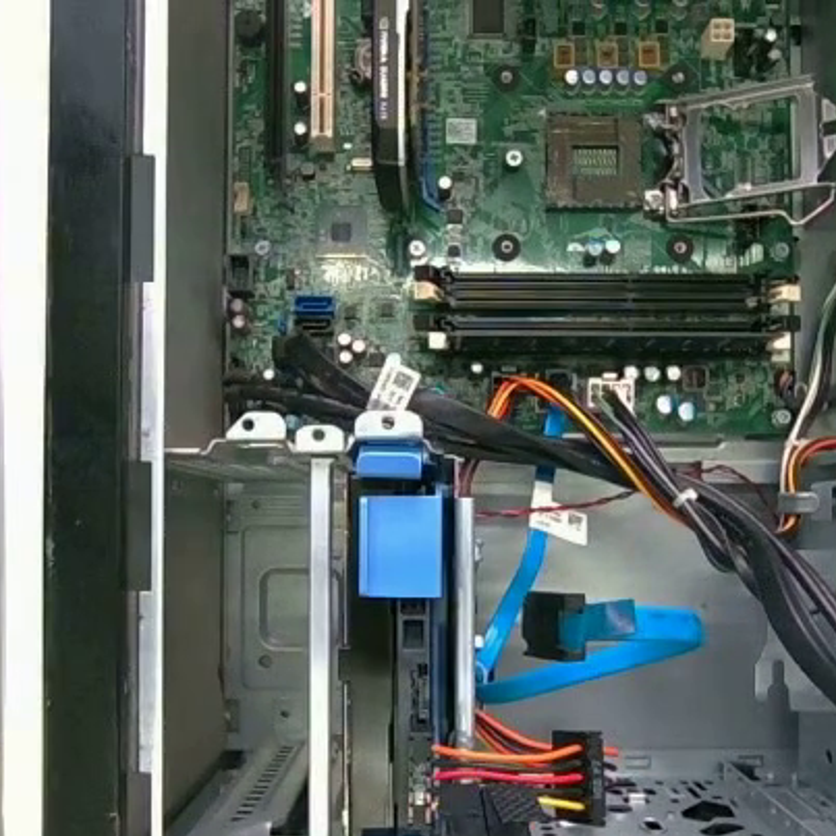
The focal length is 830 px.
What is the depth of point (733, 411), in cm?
35.5
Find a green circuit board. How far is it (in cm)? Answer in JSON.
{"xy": [498, 92], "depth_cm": 35.9}
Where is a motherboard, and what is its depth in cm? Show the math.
Position in the image: (451, 164)
Edges: (231, 218), (787, 218)
Span in pixels = 787 − 231 = 556 px
Physical span ≈ 24.0 cm
Depth = focal length × physical span / span in pixels = 830 × 24.0 / 556 = 35.8 cm
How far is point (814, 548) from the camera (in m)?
0.335
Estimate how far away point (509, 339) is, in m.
0.337
